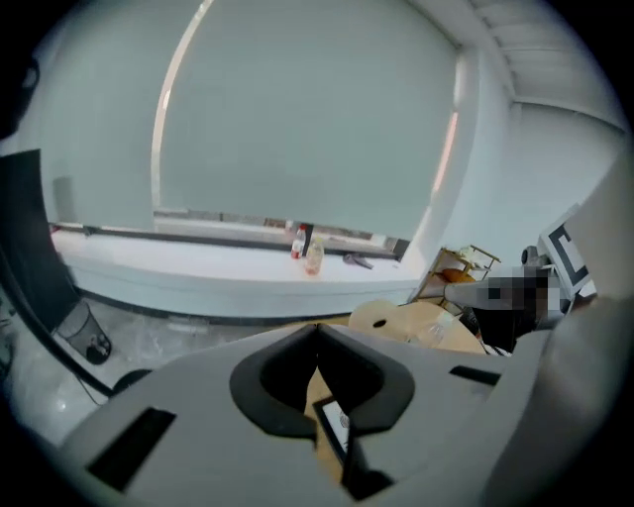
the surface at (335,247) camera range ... 120.3 cm
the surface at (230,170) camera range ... 64.0 cm
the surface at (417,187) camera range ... 99.7 cm
